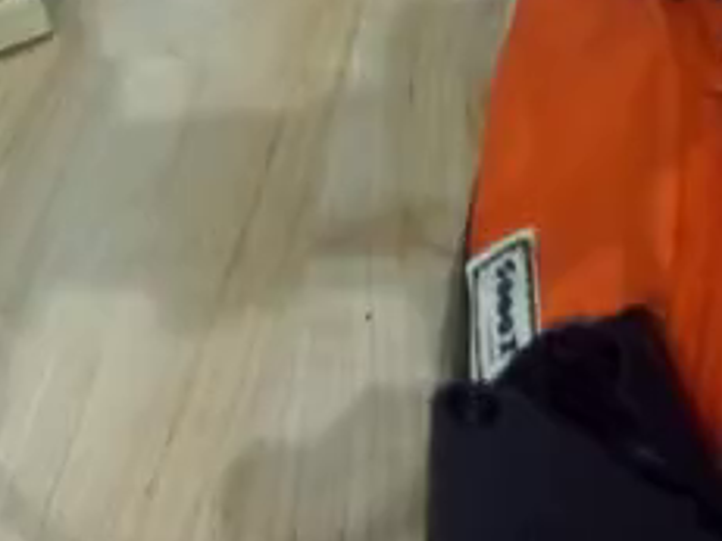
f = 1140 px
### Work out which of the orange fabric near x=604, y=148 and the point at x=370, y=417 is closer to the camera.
orange fabric near x=604, y=148

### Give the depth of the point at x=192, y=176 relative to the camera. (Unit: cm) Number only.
32.4

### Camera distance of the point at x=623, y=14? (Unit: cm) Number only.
21.0

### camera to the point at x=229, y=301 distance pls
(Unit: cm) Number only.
29.8

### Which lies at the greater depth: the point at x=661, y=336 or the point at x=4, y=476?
point at x=4, y=476

